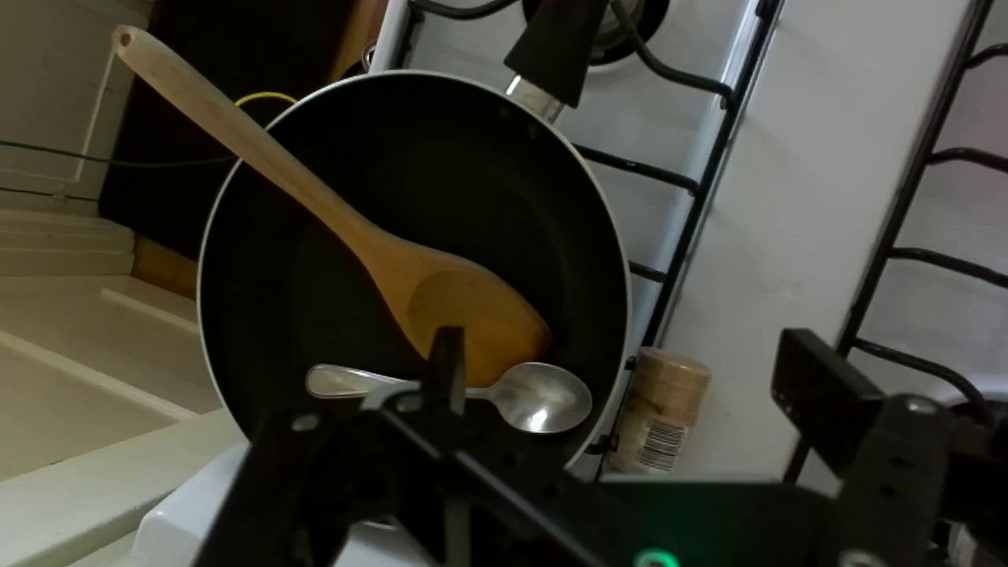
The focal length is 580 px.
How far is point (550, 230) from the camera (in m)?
0.356
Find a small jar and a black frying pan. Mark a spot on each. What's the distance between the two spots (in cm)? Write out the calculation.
Small jar: at (659, 410), depth ≈ 34.2 cm
Black frying pan: at (442, 142), depth ≈ 36.2 cm
Difference in the image plane ≈ 21.0 cm
Depth difference = 36.2 - 34.2 = 2.0 cm
Total distance = √(difference in the image plane² + depth difference²) = √(21.0² + 2.0²) = 21.1 cm
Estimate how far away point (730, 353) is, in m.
0.375
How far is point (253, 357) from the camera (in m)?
0.372
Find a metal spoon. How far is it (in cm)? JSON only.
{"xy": [543, 397], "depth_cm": 34.0}
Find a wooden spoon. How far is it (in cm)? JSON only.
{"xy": [442, 292], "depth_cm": 34.4}
